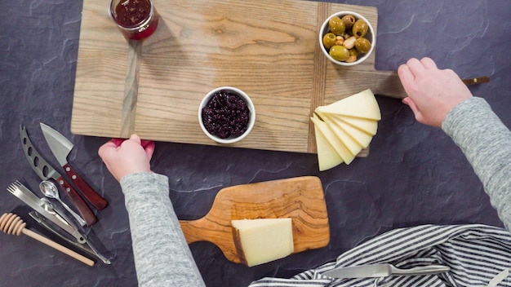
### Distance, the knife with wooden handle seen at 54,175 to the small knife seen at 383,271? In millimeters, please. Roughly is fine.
555

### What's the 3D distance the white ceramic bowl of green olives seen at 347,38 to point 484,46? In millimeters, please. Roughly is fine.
274

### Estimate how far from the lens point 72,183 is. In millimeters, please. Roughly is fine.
1190

